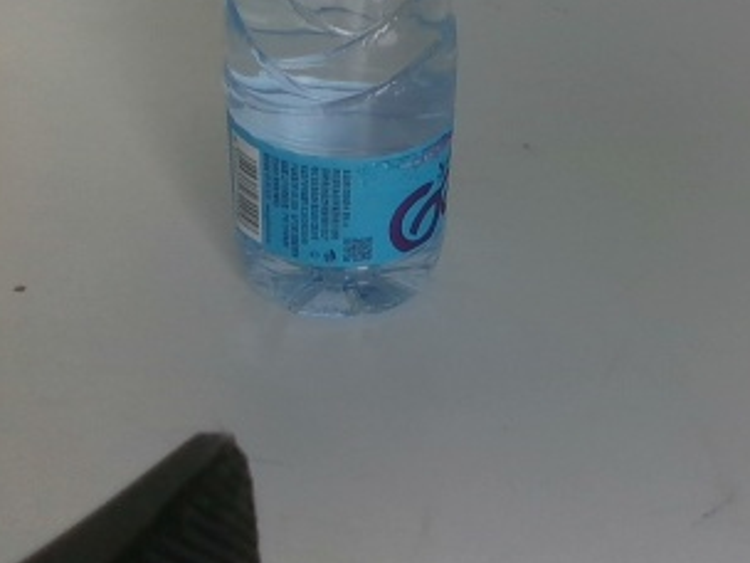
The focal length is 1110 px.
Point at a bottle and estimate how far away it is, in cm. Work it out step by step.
Position in the image: (339, 72)
Edges: (228, 40), (455, 40)
Size in the image = 455 - 228 = 227 px
True size ≈ 6.3 cm
Distance = focal length * true size / size in the image = 1110 * 6.3 / 227 = 30.8 cm
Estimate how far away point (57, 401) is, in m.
0.303
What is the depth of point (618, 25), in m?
0.566
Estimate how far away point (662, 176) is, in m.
0.447
